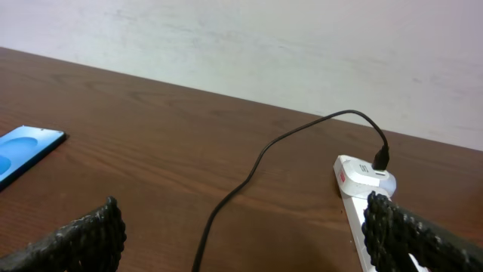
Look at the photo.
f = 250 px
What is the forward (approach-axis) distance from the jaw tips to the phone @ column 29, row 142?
241 mm
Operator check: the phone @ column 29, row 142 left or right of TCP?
Left
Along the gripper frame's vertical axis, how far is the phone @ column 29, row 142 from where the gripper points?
85 mm down
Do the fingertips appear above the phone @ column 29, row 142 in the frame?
No
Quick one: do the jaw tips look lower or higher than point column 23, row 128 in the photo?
Lower
